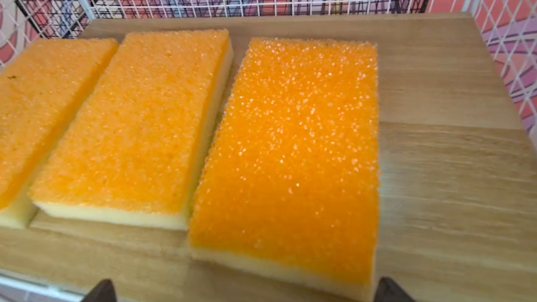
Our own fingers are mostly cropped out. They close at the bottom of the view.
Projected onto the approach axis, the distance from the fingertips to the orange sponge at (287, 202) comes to 25 millimetres.
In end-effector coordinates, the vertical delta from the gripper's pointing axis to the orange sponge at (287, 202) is 14 millimetres up.
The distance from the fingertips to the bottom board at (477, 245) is 87 millimetres.
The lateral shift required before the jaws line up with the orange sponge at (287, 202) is 15 millimetres to the right.
